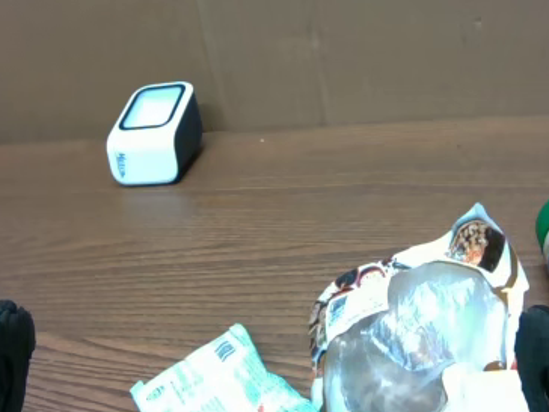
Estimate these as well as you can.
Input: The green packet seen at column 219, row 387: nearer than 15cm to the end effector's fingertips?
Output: no
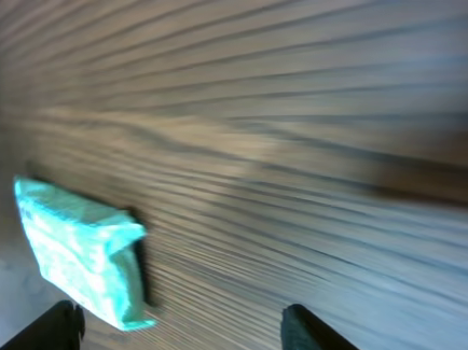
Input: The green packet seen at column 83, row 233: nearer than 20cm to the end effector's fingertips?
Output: yes
